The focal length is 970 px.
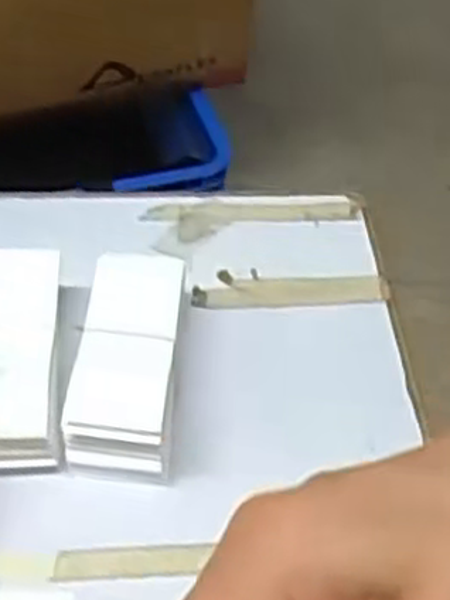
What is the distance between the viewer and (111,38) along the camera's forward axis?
41.78 inches

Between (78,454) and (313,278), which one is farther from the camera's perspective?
(313,278)

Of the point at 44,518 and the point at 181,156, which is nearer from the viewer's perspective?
the point at 44,518

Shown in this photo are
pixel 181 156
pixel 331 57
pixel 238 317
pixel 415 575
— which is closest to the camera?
pixel 415 575

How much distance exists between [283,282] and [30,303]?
0.334 feet

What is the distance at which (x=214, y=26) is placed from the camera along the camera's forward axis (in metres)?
1.11

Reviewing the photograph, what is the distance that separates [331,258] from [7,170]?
30.36 inches

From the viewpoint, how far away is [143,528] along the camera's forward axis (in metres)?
0.32

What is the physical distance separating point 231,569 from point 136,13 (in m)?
0.92

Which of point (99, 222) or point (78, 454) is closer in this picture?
point (78, 454)

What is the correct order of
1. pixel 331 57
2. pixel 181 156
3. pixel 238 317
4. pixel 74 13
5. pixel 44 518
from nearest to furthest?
pixel 44 518
pixel 238 317
pixel 74 13
pixel 181 156
pixel 331 57

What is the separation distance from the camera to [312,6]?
170.2cm

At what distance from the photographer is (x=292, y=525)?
219 millimetres

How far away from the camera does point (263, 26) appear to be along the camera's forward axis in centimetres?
168.5

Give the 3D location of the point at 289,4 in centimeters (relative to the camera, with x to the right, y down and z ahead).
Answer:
(11.5, -52.0, 168.3)

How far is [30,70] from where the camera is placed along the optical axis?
104.4 centimetres

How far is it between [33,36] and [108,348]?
767mm

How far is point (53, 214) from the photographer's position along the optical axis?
0.40 m

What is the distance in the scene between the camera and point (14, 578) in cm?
30.2

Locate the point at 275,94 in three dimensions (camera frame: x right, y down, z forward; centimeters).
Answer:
(9.5, -38.6, 180.6)

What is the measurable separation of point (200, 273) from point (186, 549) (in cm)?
11.1

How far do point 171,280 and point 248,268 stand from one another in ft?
0.15

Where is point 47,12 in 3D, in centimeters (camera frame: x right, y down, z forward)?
(-18.8, -30.4, 99.6)
